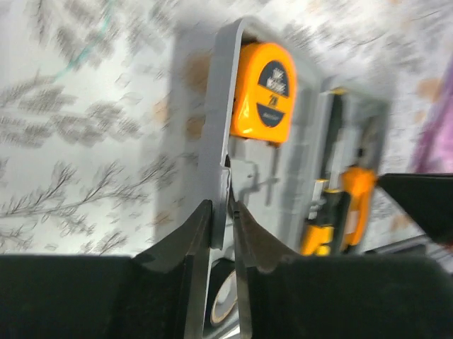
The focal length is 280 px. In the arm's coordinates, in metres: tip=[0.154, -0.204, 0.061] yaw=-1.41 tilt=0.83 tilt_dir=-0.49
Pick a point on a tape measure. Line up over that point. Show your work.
Tape measure: at (266, 82)
Going straight down, the gripper lands at: (175, 182)
Gap right in the image ≈ 0.037 m
Gap up in the image ≈ 0.067 m
Image right, in the arm's axes = (cos(yaw), sin(yaw)) = (cos(-1.41), sin(-1.41)) = (0.160, -0.987)
Image up, in the arm's axes = (-sin(yaw), cos(yaw)) = (0.987, 0.160)
Move = gap right × image right + gap up × image up = 0.037 × (0.160, -0.987) + 0.067 × (0.987, 0.160) = (0.072, -0.026) m
Target = tip + move = (0.154, -0.204) + (0.072, -0.026) = (0.226, -0.230) m
Length of the move = √(0.072² + (-0.026)²) = 0.077 m
Lined up already (within 0.02 m)? 0.077 ≥ 0.02, so no
